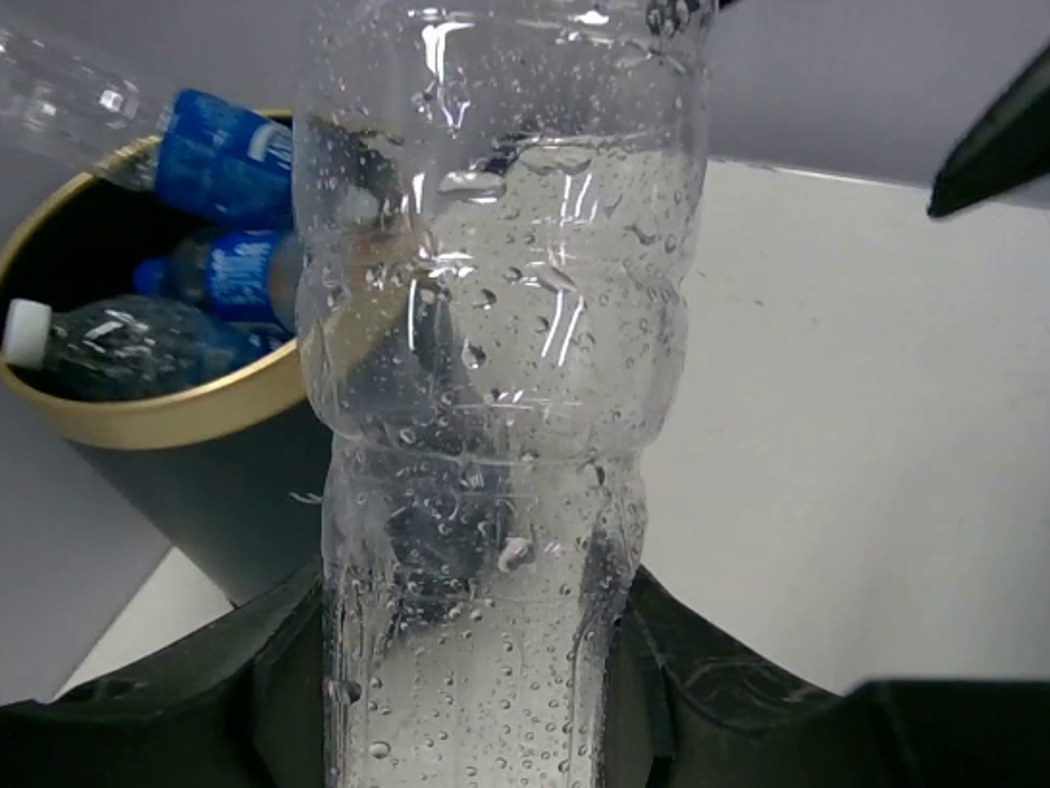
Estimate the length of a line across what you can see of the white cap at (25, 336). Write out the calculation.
Physical size: about 3.2 cm
Endpoints: (20, 367), (31, 301)
Apparent size = sqrt((31 - 20)^2 + (367 - 301)^2) = 67 px
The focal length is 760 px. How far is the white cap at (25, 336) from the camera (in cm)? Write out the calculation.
Distance = focal length * physical size / apparent size = 760 * 3.2 / 67 = 36.3 cm
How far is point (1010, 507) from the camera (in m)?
0.510
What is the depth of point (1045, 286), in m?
0.613
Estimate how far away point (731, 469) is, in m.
0.565
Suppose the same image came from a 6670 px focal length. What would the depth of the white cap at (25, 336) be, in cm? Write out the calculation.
Distance = focal length * physical size / apparent size = 6670 * 3.2 / 67 = 318.6 cm
